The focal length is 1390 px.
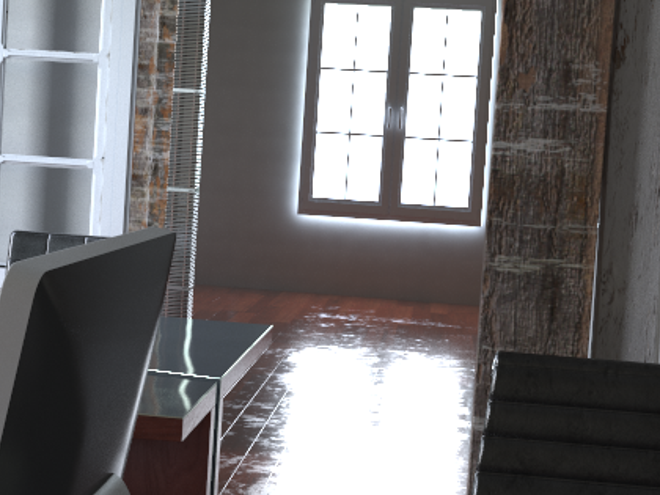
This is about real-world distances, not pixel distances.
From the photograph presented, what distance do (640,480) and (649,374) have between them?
5.9 inches

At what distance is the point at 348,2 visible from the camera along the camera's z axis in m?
11.9

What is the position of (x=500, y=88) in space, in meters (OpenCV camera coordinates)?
(0.28, -0.26, 2.28)

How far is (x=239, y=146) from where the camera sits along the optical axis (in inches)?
479

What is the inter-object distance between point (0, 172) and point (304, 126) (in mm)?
6146

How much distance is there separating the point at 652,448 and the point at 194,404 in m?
1.57

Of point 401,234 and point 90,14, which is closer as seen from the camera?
point 90,14

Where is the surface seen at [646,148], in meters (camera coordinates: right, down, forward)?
(0.52, -0.16, 2.31)

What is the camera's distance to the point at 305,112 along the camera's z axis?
11989 mm

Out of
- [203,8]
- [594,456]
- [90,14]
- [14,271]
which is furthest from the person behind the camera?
[90,14]

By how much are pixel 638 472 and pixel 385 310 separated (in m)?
9.26

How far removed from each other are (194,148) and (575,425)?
12.1 ft

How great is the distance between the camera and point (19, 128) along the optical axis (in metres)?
6.00

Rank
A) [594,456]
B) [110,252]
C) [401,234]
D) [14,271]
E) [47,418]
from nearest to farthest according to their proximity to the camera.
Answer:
[14,271] < [47,418] < [110,252] < [594,456] < [401,234]

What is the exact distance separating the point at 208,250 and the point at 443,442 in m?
6.20

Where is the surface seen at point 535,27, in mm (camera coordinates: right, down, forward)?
(332, -358, 2272)

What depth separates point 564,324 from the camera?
7.56 feet

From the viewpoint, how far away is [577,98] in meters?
2.27

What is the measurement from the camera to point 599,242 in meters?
2.34

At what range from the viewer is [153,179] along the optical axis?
5596 millimetres

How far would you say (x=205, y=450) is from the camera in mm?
3638

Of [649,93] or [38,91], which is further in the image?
[38,91]

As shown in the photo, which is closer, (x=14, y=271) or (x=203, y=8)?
(x=14, y=271)
